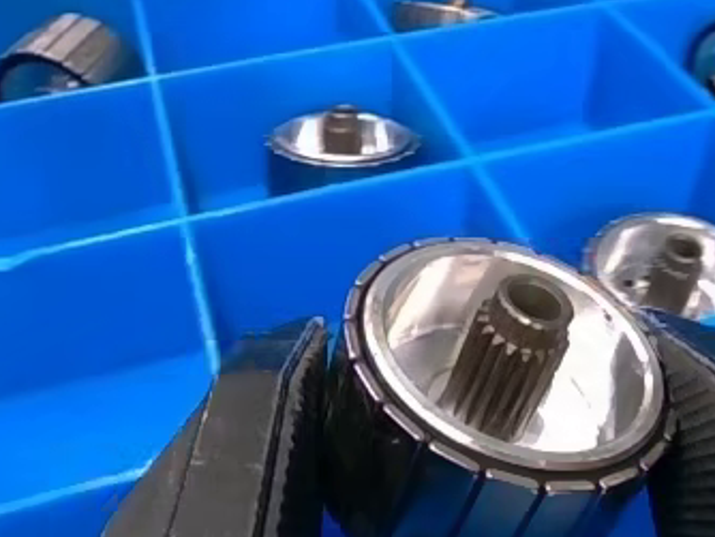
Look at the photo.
Operator: Is it the case that the spot at (602, 137) lies farther from the camera than the spot at (369, 54)? Yes or no?
Robot: No
Operator: Does the gap between the lens and the spot at (531, 180) exceed 9.8 centimeters? Yes or no?
Robot: Yes
Operator: How far is the spot at (589, 148) from where the picture was taken, in cm? Leave out the unit.
Robot: 16
Operator: For this image, is the spot at (103, 386) less than 40 centimeters away from the camera? Yes or no?
Robot: Yes
Operator: distance camera the spot at (446, 219)
Answer in cm. Leave out the unit.
Robot: 16
Operator: Where along the depth axis is the spot at (647, 302), counting from the camera, in cm? Leave out the unit.
Robot: 15
Operator: Please estimate how far the spot at (647, 302) lies from the spot at (446, 219). Answer in cm. Leave out the unit.
Robot: 4
Operator: I need the actual distance from the spot at (589, 148) to the spot at (369, 54), not the on-screen one. Answer in cm. Leave out the unit.
Robot: 6
